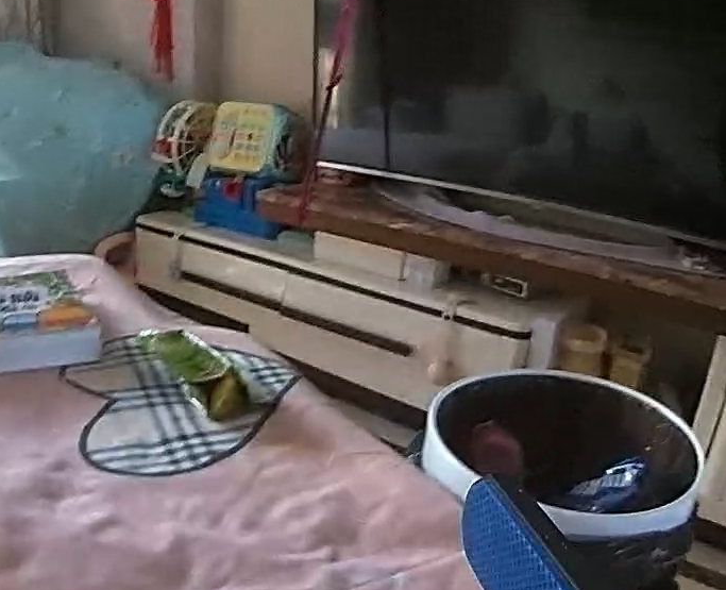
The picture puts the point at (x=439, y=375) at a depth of 1.33 metres.
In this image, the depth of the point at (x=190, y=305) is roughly 1.75 metres.
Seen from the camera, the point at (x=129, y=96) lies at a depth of 1.84 metres.
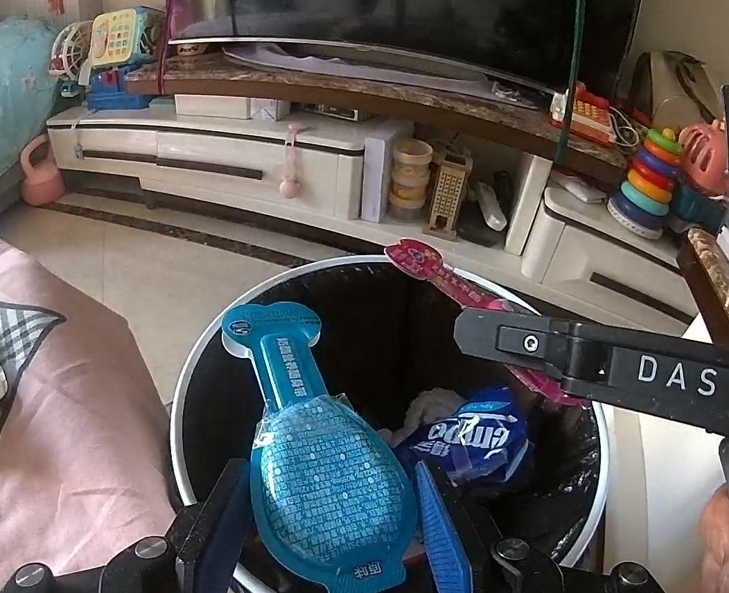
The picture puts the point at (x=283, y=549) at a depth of 0.09 metres.
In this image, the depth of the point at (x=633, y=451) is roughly 0.62 metres.
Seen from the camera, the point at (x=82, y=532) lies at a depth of 0.13 metres.
